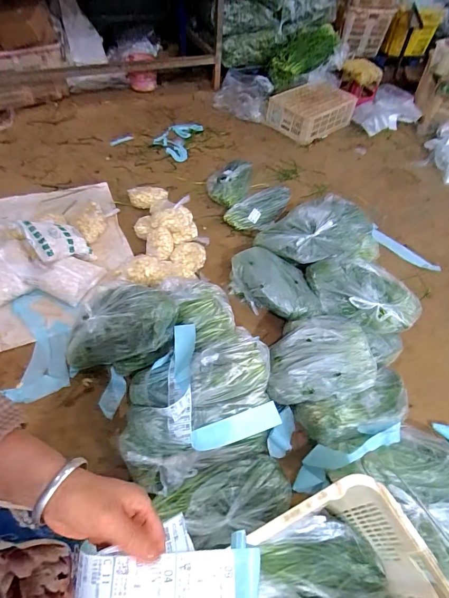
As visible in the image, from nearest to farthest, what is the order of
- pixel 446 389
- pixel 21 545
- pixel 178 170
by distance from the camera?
pixel 21 545
pixel 446 389
pixel 178 170

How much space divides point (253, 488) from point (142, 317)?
2.012 ft

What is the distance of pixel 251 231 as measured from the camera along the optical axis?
5.735 ft

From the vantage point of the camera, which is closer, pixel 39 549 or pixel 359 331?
pixel 39 549

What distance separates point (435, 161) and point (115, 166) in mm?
2148

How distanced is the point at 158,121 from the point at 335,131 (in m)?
1.26

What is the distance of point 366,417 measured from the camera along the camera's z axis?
1086 mm

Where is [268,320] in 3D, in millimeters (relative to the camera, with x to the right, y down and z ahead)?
(188, 91, 1430)

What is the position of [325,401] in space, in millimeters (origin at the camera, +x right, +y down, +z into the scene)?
(328, 333, 1087)

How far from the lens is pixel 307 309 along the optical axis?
4.339ft

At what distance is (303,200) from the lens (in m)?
2.00

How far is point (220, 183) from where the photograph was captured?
6.272 feet

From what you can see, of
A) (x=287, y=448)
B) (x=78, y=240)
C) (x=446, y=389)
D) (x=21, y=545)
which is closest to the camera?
(x=21, y=545)

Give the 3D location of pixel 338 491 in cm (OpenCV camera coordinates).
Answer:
(25.8, 43.6, 75.7)

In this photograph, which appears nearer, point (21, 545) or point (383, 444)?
point (21, 545)

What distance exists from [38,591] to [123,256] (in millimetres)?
1329

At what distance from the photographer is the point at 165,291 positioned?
1.26 meters

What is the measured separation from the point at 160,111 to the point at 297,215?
4.487ft

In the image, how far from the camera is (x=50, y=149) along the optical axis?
194.6cm

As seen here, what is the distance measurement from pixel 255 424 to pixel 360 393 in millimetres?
396

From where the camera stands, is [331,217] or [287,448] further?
[331,217]

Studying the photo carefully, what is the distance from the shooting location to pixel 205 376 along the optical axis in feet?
3.35

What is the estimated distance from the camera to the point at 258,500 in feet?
3.20
